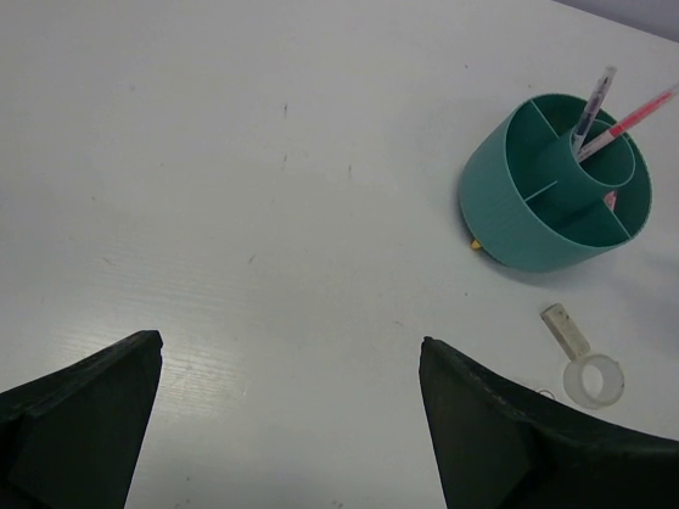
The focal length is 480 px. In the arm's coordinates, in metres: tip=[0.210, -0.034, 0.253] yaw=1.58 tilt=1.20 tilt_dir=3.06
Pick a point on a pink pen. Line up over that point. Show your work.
Pink pen: at (667, 94)
Spot straight below the gripper: (223, 405)
Offset right in the image: about 0.308 m
Offset up in the image: about 0.228 m
Image right, in the arm's axes = (cos(yaw), sin(yaw)) = (cos(1.58), sin(1.58)) = (-0.009, 1.000)
Image up, in the arm's axes = (-sin(yaw), cos(yaw)) = (-1.000, -0.009)
Move = offset right * image right + offset up * image up = 0.308 * (-0.009, 1.000) + 0.228 * (-1.000, -0.009) = (-0.231, 0.306) m
New position = tip + move = (0.210, -0.034) + (-0.231, 0.306) = (-0.021, 0.272) m
Length of the move = sqrt((-0.231)^2 + 0.306^2) = 0.383 m
Lined up before the move (within 0.02 m)? 0.383 >= 0.02, so no
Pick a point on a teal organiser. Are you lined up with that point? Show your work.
Teal organiser: at (543, 208)
Spot straight below the gripper: (223, 405)
Offset right in the image: about 0.264 m
Offset up in the image: about 0.172 m
Image right, in the arm's axes = (cos(yaw), sin(yaw)) = (cos(1.58), sin(1.58)) = (-0.009, 1.000)
Image up, in the arm's axes = (-sin(yaw), cos(yaw)) = (-1.000, -0.009)
Move = offset right * image right + offset up * image up = 0.264 * (-0.009, 1.000) + 0.172 * (-1.000, -0.009) = (-0.174, 0.262) m
New position = tip + move = (0.210, -0.034) + (-0.174, 0.262) = (0.036, 0.228) m
Length of the move = sqrt((-0.174)^2 + 0.262^2) = 0.315 m
Lined up (within 0.02 m)? 0.315 >= 0.02, so no
